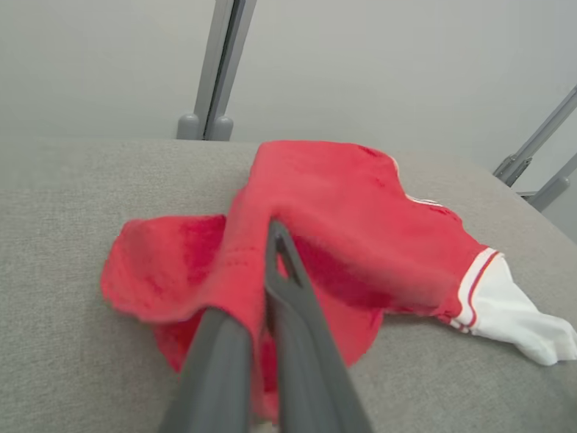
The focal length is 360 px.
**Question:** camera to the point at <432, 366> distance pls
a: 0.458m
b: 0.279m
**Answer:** b

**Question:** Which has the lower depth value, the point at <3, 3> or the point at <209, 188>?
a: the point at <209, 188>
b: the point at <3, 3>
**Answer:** a

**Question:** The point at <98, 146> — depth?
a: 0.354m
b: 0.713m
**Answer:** a

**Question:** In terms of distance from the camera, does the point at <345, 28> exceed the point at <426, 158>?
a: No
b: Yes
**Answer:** b

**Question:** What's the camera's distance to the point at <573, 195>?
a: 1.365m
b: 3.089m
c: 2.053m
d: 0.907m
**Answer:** a

